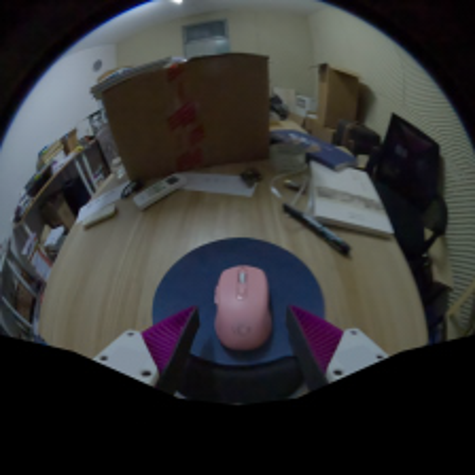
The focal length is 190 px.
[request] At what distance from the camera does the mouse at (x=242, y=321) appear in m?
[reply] approx. 0.172 m
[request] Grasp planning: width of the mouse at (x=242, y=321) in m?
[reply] approx. 0.054 m
